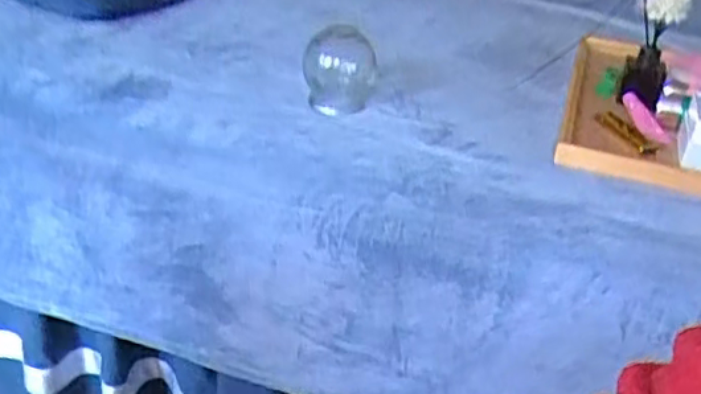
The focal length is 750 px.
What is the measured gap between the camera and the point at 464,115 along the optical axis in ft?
2.461

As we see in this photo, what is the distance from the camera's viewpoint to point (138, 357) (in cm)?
85.2

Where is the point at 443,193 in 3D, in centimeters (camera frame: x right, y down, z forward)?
(7.9, -0.3, 63.4)

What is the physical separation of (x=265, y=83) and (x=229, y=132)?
0.095m

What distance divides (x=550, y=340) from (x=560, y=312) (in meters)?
0.028

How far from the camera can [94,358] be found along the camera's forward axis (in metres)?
0.880

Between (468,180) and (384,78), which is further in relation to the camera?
(384,78)

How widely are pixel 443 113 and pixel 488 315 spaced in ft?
0.740

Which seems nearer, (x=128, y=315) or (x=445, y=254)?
(x=445, y=254)

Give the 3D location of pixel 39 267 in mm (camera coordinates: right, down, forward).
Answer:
(-322, 73, 779)

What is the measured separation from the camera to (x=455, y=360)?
0.652 meters

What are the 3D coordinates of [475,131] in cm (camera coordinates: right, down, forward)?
(12.0, -6.3, 72.0)

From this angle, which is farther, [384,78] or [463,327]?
[384,78]

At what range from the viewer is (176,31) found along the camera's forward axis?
2.417 ft

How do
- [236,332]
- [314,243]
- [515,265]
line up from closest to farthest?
[515,265] → [314,243] → [236,332]

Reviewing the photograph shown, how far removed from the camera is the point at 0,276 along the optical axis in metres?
0.806

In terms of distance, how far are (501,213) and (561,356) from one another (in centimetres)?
12.5

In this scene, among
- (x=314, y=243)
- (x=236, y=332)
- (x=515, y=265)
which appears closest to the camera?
(x=515, y=265)

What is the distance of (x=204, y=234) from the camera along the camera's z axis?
68.4cm

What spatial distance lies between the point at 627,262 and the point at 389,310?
0.653ft

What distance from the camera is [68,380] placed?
889mm

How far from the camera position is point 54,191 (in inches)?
28.37

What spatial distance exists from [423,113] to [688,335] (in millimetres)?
459
